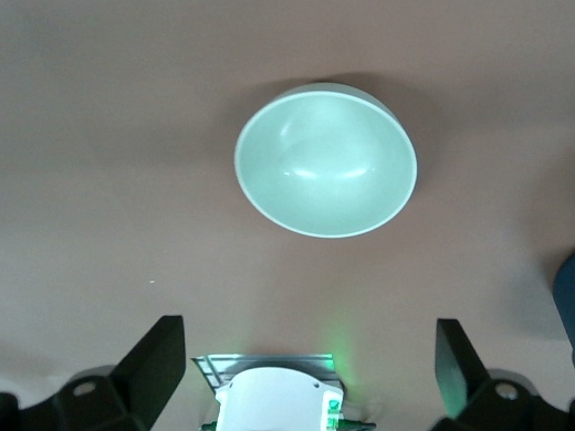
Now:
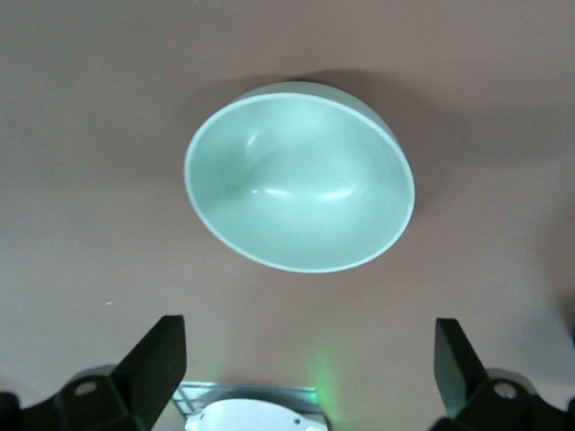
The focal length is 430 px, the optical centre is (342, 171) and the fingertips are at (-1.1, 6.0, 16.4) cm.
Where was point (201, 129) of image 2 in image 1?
[248, 125]
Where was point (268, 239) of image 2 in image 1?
[298, 211]
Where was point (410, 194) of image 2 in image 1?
[413, 169]
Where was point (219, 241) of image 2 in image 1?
[259, 214]
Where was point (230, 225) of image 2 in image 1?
[268, 201]
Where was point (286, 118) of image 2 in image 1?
[311, 113]
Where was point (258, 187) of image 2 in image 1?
[289, 170]
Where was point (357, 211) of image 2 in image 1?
[369, 186]
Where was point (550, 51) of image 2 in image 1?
[520, 48]
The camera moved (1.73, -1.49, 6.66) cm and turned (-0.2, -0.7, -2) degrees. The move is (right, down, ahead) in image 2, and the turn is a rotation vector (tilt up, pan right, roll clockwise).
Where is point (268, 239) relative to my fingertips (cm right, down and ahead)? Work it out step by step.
Match in image 1: (298, 211)
Lens distortion: small
Without the rotation = (298, 211) rotated by (0.2, 0.7, 2) degrees = (302, 208)
Parallax in x = 302 - 268 = 34 px
Pixels from centre = 302 - 342 = -40 px
Depth = (focal length * move right - pixels from centre * move ahead) / parallax = (430 * 1.73 - (-40) * 6.66) / 34 = (743.9 - (-266.4)) / 34 = 1010.3 / 34 = 29.7 cm
Right of the camera = (x - centre x) * depth / focal length = (268 - 342) * 29.7 / 430 = -5.1 cm
Down from the camera = (y - centre y) * depth / focal length = (239 - 171) * 29.7 / 430 = 4.7 cm
Offset = (right, down, depth) - fingertips = (-5.1, 4.7, 29.7) - (-1.1, 6.0, 16.4) = (-4.0, -1.3, 13.3) cm
Between the fingers? no
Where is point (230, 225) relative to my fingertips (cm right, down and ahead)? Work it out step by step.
Match in image 1: (268, 201)
Lens distortion: small
Without the rotation = (268, 201) rotated by (0.2, 0.7, 2) degrees = (272, 197)
Parallax in x = 272 - 230 = 42 px
Pixels from centre = 272 - 342 = -70 px
Depth = (focal length * move right - pixels from centre * move ahead) / parallax = (430 * 1.73 - (-70) * 6.66) / 42 = (743.9 - (-466.2)) / 42 = 1210.1 / 42 = 28.8 cm
Right of the camera = (x - centre x) * depth / focal length = (230 - 342) * 28.8 / 430 = -7.5 cm
Down from the camera = (y - centre y) * depth / focal length = (225 - 171) * 28.8 / 430 = 3.6 cm
Offset = (right, down, depth) - fingertips = (-7.5, 3.6, 28.8) - (-1.1, 6.0, 16.4) = (-6.4, -2.4, 12.4) cm
Between the fingers? no
